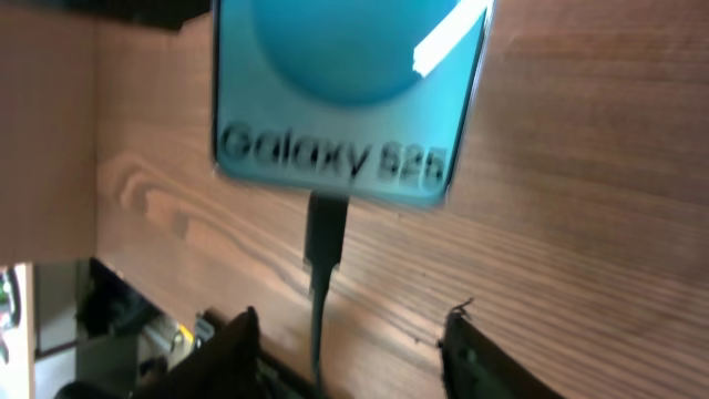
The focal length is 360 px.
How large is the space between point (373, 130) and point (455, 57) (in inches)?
1.18

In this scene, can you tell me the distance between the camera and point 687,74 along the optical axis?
20.2 cm

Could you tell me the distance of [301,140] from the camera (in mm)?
104

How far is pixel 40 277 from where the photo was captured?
5.760 feet

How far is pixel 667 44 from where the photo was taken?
206 millimetres

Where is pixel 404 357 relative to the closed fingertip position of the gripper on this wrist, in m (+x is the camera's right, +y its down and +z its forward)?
(0.049, 0.109, 0.229)

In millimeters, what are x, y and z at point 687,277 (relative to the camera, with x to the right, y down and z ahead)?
(197, 46, 208)

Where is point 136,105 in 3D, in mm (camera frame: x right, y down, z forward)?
(-348, -151, 580)

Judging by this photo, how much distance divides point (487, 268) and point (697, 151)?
0.142m

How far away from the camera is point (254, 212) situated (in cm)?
43.0

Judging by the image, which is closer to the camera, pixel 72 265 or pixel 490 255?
pixel 490 255

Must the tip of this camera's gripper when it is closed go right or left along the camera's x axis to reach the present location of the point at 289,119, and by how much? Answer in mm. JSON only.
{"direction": "left", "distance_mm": 17}

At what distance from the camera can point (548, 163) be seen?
24.5 cm

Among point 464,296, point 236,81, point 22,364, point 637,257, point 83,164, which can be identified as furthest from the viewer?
point 22,364

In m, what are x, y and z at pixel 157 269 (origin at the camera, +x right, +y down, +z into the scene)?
(-0.315, 0.117, 0.584)

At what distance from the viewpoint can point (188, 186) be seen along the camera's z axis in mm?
509

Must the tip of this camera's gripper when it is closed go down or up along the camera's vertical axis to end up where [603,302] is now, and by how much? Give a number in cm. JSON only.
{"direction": "down", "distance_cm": 3.3}

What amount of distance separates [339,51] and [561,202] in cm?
21.0

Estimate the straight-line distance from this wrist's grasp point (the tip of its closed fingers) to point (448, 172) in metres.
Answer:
0.054

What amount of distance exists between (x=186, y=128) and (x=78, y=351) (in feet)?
7.294

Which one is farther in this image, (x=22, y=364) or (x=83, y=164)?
(x=22, y=364)

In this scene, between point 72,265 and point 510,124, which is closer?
point 510,124

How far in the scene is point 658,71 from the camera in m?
0.209

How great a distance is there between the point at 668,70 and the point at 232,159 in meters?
0.249

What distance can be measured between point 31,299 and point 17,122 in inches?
61.37

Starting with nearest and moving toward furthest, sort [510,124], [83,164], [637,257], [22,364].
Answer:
[637,257] < [510,124] < [83,164] < [22,364]

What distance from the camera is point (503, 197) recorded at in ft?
0.868
